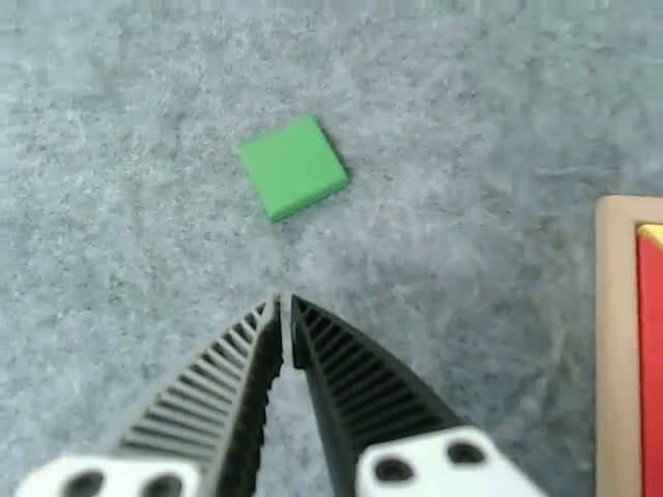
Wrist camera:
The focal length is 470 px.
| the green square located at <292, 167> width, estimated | 3.7 cm |
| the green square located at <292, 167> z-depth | 19.1 cm |
